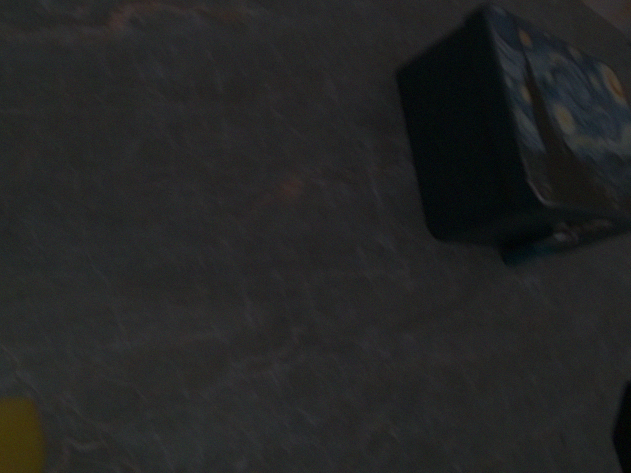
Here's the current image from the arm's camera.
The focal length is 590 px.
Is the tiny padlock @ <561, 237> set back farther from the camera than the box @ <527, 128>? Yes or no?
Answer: Yes
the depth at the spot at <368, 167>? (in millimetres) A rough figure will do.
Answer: 339
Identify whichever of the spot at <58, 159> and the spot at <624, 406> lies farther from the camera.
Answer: spot at <58, 159>
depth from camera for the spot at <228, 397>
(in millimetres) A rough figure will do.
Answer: 242
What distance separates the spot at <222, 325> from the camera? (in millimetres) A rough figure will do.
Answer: 250
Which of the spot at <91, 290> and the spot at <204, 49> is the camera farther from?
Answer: spot at <204, 49>
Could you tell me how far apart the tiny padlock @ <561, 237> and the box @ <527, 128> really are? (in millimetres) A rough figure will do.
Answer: 91
